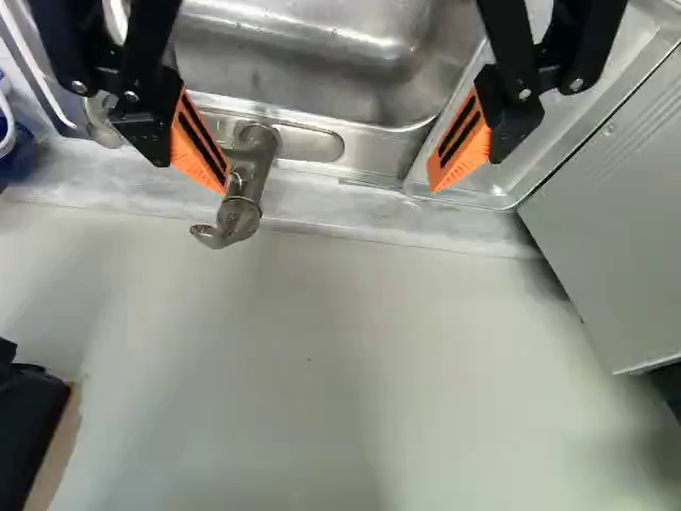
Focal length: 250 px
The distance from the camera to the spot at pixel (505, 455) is 29 centimeters.
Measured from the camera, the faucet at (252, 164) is 31 centimeters away.
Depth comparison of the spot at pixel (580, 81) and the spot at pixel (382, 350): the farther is the spot at pixel (382, 350).
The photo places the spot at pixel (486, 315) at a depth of 41 centimeters.
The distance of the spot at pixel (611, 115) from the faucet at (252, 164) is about 50 centimeters.
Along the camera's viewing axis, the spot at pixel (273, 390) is 29 centimeters out.
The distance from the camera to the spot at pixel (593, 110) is 35 centimeters.
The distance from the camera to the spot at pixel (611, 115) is 34 centimeters.
